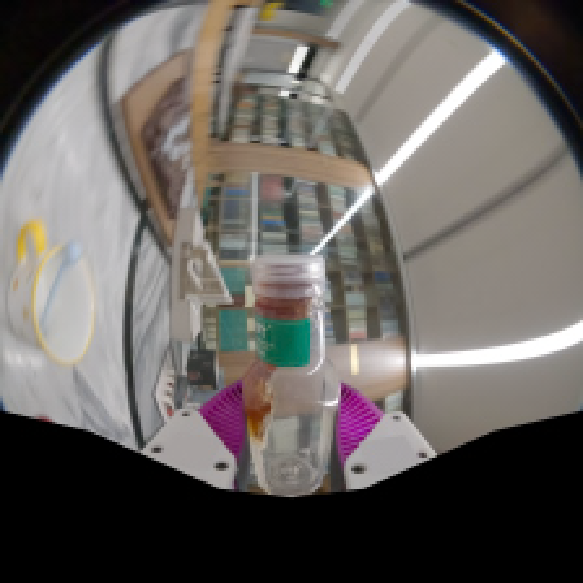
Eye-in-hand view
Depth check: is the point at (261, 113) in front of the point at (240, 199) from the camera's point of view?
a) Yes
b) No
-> b
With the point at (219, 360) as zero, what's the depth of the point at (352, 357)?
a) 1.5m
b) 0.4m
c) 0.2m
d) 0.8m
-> b
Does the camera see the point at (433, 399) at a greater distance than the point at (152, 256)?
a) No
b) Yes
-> b
